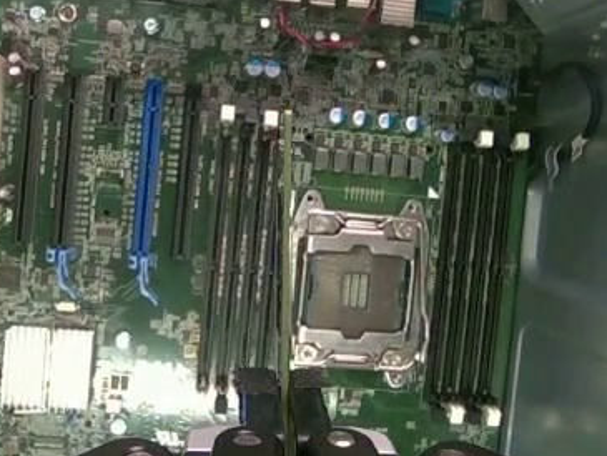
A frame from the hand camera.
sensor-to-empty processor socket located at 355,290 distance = 360 mm.
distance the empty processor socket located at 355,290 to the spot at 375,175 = 63 mm.
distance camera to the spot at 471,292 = 371 mm.
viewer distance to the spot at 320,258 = 355 mm.
